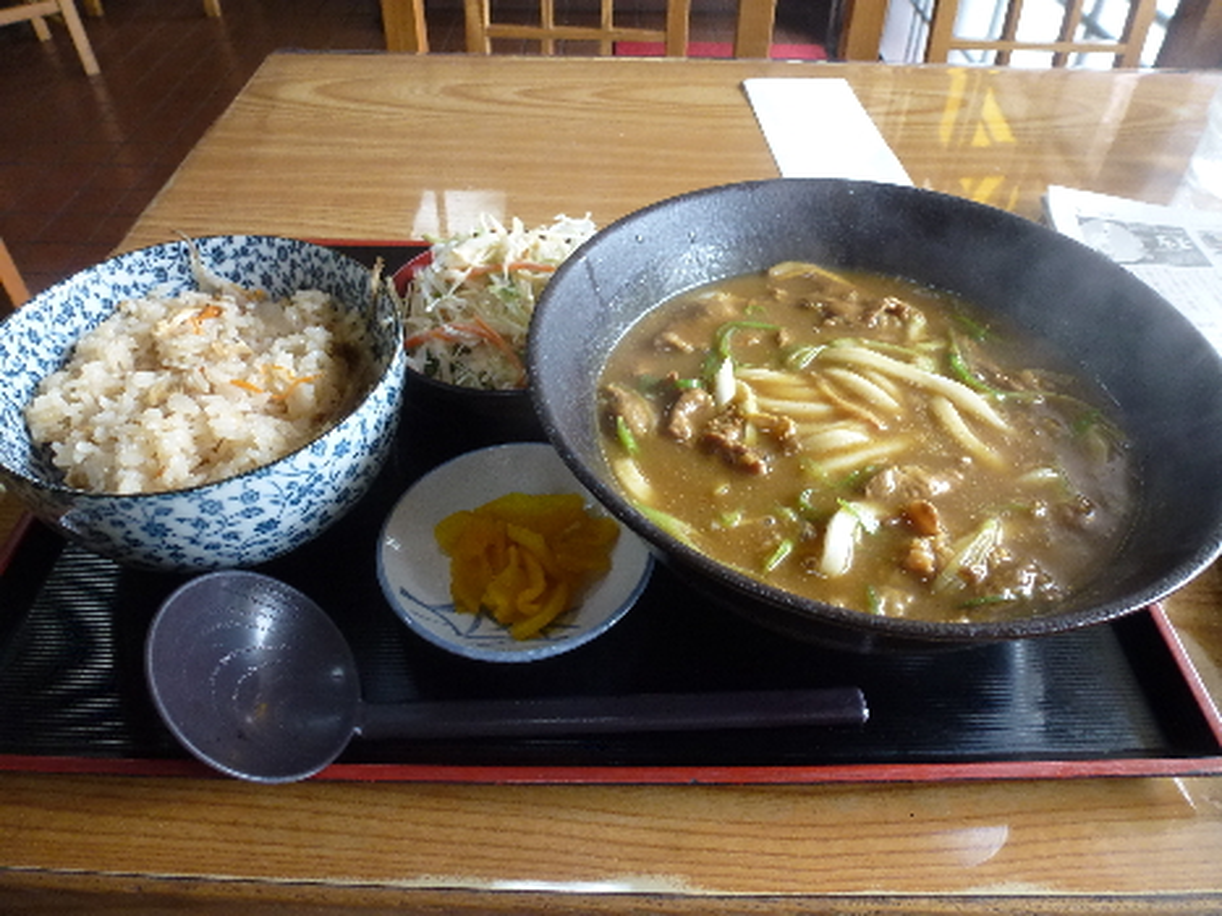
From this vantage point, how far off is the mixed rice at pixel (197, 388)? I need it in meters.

It's about 0.369m away.

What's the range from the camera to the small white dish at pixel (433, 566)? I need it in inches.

14.1in, roughly.

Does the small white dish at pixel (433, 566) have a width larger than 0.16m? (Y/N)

N

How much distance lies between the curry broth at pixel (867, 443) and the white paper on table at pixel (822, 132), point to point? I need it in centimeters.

Looks like 26.7cm.

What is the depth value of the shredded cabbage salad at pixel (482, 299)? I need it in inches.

Estimated at 18.1in.

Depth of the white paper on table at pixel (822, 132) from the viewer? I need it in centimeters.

I'd say 59.1cm.

